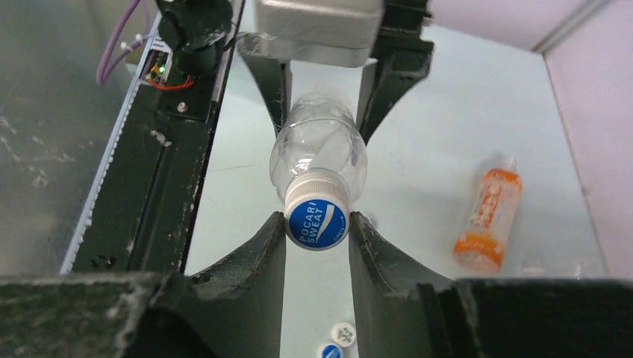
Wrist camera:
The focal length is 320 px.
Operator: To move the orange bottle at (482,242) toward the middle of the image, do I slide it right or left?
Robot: left
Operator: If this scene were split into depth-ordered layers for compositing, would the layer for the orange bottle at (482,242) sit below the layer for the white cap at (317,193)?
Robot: yes
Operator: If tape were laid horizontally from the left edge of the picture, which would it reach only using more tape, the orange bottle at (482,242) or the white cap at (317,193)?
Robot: the orange bottle
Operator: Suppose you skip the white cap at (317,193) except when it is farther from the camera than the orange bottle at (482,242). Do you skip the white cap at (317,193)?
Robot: yes
